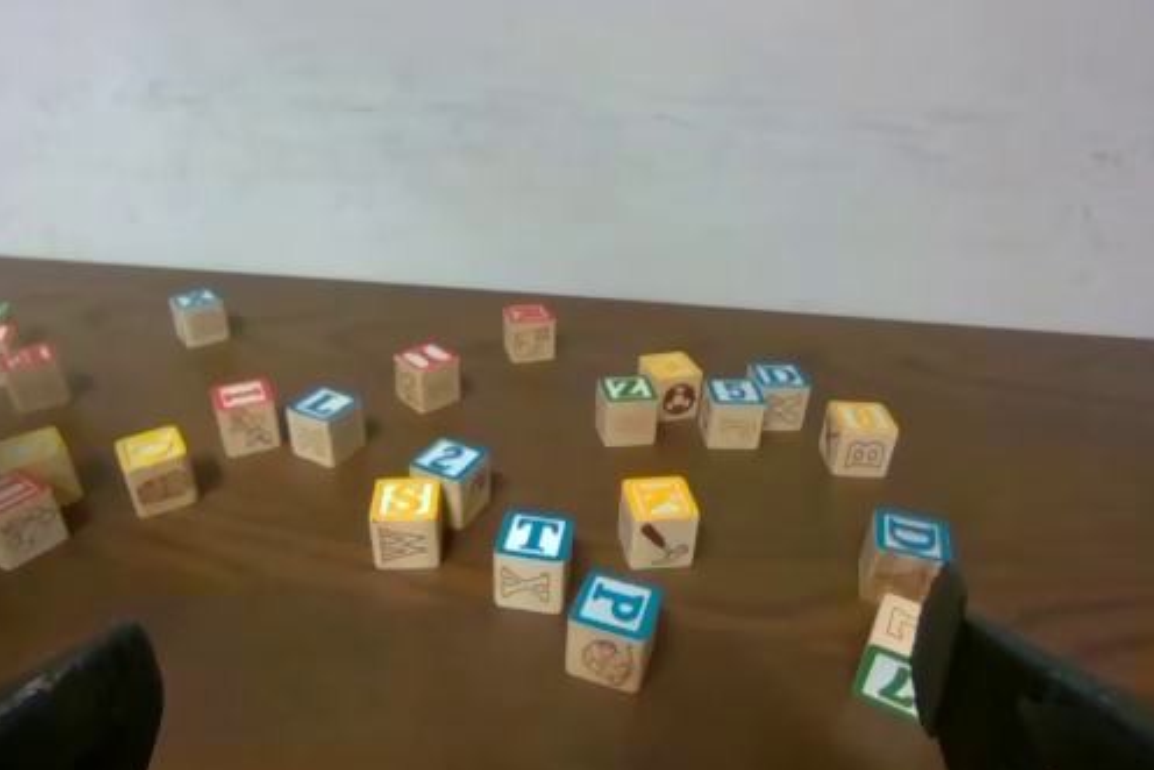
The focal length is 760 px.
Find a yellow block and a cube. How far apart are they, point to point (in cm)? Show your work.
Yellow block: at (661, 501), depth ~ 34.7 cm
Cube: at (615, 612), depth ~ 28.4 cm
Gap across the image ~ 4.5 cm
Depth gap = 34.7 - 28.4 = 6.3 cm
Total distance = sqrt(gap across the image**2 + depth gap**2) = sqrt(4.5**2 + 6.3**2) = 7.7 cm
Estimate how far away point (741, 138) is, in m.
0.542
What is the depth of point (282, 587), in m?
0.337
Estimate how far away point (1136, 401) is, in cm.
50.2
